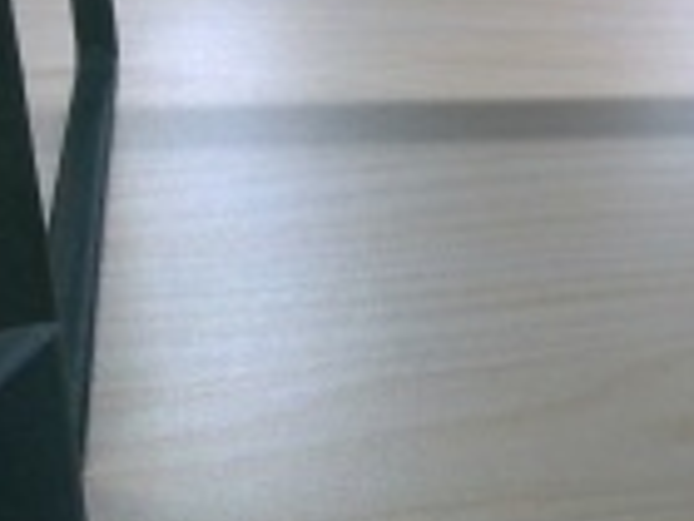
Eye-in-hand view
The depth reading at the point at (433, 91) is 327 mm.
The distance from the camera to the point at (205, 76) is 332 mm.
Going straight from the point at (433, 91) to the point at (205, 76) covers 69 mm.
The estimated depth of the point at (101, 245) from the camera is 248 mm.
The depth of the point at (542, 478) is 182 mm.
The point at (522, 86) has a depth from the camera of 332 mm.
